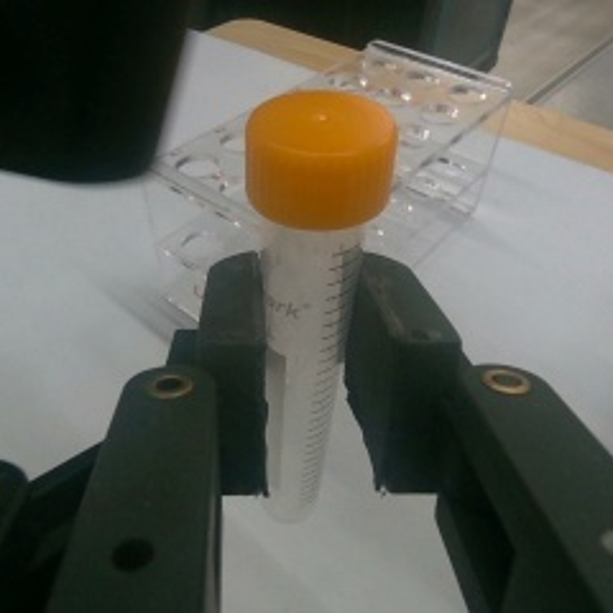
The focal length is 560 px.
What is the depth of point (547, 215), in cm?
30.3
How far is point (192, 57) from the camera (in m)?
0.453
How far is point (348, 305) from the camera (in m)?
0.085
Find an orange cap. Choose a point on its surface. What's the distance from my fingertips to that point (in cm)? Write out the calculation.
Where the fingertips would meet: at (309, 338), depth ≈ 11.2 cm
Orange cap: at (320, 134), depth ≈ 6.4 cm
Ahead = object depth − fingertip depth = 6.4 − 11.2 = -4.8 cm
Right of the fingertips ≈ -0.2 cm
Down from the fingertips ≈ -2.6 cm
Total distance = √(ahead² + right² + down²) = √((-4.8)² + (-0.2)² + (-2.6)²) = 5.5 cm
